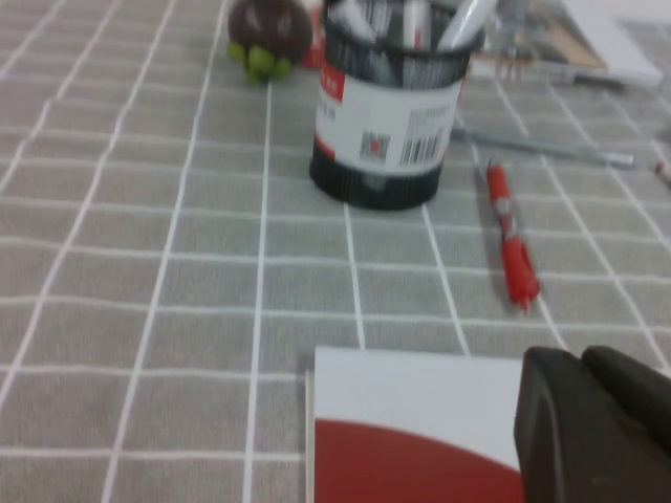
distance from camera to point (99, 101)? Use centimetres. approx. 43.9 cm
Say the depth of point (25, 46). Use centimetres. approx. 49.5 cm
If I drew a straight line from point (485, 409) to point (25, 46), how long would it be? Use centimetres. approx. 44.1 cm
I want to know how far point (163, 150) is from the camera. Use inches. approx. 15.7 in
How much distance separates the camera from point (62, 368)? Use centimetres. approx. 26.1 cm
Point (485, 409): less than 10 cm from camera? no
